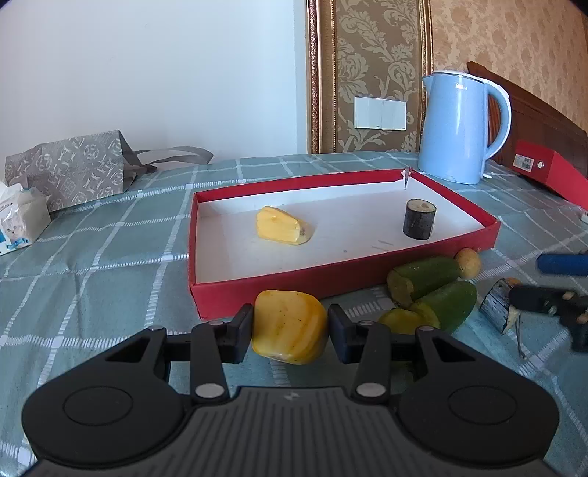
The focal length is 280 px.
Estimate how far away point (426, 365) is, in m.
0.067
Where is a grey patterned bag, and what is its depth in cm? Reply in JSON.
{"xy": [74, 168], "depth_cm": 37.1}
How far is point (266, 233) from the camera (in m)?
0.271
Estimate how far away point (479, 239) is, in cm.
23.1
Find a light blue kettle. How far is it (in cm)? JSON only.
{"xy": [458, 128], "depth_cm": 44.0}
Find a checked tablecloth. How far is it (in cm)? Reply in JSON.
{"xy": [92, 264], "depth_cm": 24.5}
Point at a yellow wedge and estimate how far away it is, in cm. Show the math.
Location: (283, 231)
Opposite edges: (255, 220), (306, 231)
Apparent span = sqrt((306 - 255)^2 + (231 - 220)^2) = 52 px
True span: about 5.2 cm
Depth = focal length * true span / apparent span = 280 * 5.2 / 52 = 28.0 cm
